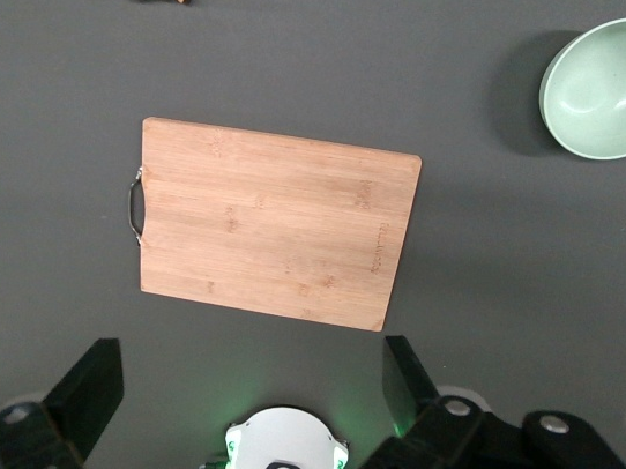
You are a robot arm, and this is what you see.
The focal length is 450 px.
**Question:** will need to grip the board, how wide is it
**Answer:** I'd put it at 32.6 centimeters.

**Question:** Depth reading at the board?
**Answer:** The depth is 55.7 centimeters.

